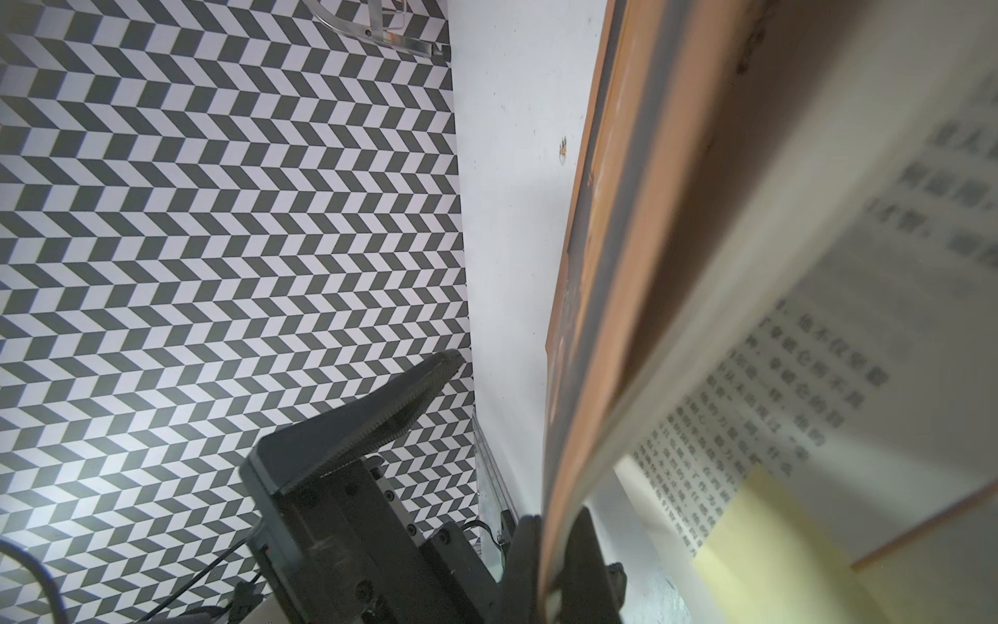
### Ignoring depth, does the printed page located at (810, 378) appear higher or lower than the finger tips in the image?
higher

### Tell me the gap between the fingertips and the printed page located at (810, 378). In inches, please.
~3.2 in

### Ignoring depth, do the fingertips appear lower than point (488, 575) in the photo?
no

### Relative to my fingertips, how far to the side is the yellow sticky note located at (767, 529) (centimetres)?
6.8 cm right

